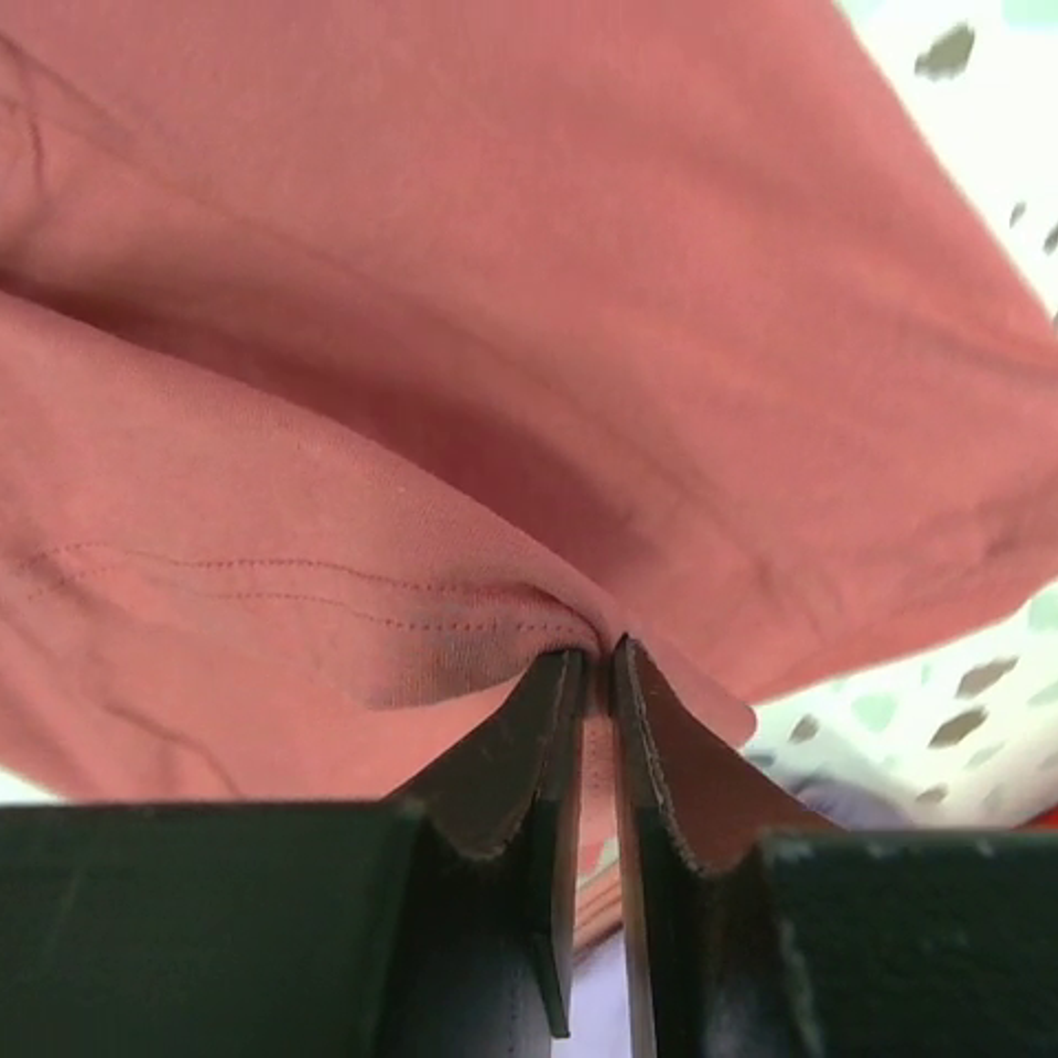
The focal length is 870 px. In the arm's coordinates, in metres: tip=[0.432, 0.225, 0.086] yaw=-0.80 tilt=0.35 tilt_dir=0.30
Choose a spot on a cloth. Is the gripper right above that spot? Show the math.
Cloth: pixel (353, 358)
Where the gripper would land: (585, 605)
Offset right in the picture: about -0.042 m
Offset up in the picture: about 0.030 m
Picture right, in the arm's axes = (cos(yaw), sin(yaw)) = (cos(-0.80), sin(-0.80)) = (0.697, -0.717)
Picture up, in the arm's axes = (-sin(yaw), cos(yaw)) = (0.717, 0.697)
Move = offset right * picture right + offset up * picture up = -0.042 * (0.697, -0.717) + 0.030 * (0.717, 0.697) = (-0.008, 0.051) m
New position = tip + move = (0.432, 0.225) + (-0.008, 0.051) = (0.424, 0.276) m
Distance to move = sqrt((-0.008)^2 + 0.051^2) = 0.052 m
Lined up (within 0.02 m)? 0.052 >= 0.02, so no
